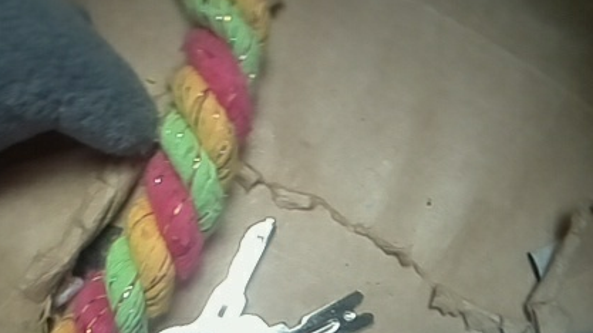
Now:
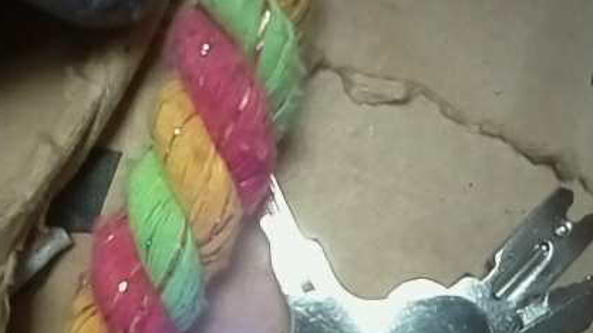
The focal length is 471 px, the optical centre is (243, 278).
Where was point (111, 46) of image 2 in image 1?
[123, 162]
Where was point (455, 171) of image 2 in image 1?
[337, 256]
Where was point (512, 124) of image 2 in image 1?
[374, 228]
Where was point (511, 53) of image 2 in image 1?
[378, 182]
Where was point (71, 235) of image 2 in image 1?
[85, 281]
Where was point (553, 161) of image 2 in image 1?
[398, 253]
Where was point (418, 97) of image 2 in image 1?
[318, 206]
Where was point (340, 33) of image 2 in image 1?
[272, 160]
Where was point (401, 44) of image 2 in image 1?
[310, 171]
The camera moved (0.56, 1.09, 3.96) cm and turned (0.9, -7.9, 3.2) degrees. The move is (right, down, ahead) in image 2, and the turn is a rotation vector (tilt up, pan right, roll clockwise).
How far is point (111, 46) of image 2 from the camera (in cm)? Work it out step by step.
Match in image 1: (123, 162)
Lens distortion: small
With the camera's turn undone = (123, 162) rotated by (-0.9, 7.9, -3.2) degrees = (185, 178)
Shift in y = 178 - 46 = 132 px
Pixels from centre = 178 - 278 = -100 px
Depth = (focal length * move down - pixels from centre * move ahead) / shift = (471 * 1.09 - (-100) * 3.96) / 132 = (513.39 - (-396)) / 132 = 909.39 / 132 = 6.9 cm
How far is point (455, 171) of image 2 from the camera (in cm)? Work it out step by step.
Match in image 1: (337, 256)
Lens distortion: small
With the camera's turn undone = (337, 256) rotated by (-0.9, 7.9, -3.2) degrees = (406, 255)
Shift in y = 255 - 171 = 84 px
Pixels from centre = 255 - 278 = -23 px
Depth = (focal length * move down - pixels from centre * move ahead) / shift = (471 * 1.09 - (-23) * 3.96) / 84 = (513.39 - (-91.08)) / 84 = 604.47 / 84 = 7.2 cm
